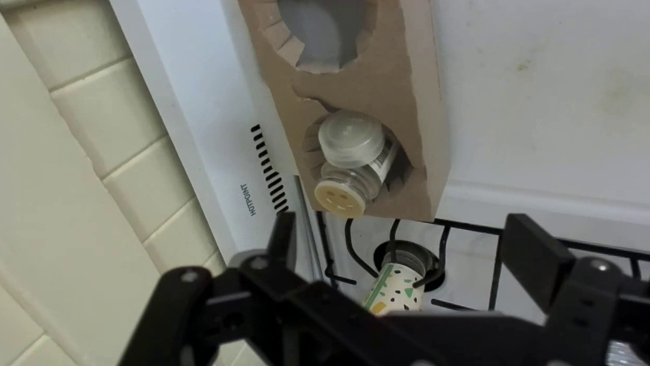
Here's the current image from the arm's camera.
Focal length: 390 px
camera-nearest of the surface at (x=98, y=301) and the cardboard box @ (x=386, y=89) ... the cardboard box @ (x=386, y=89)
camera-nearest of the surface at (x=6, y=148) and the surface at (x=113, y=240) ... the surface at (x=6, y=148)
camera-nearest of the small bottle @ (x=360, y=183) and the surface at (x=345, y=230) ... the small bottle @ (x=360, y=183)
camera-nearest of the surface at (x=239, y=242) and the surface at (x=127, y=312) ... the surface at (x=127, y=312)
